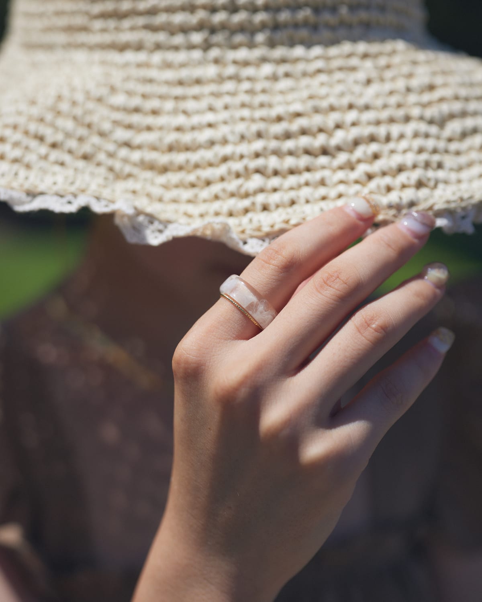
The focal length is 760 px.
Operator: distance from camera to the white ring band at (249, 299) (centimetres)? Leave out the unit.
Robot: 25.6
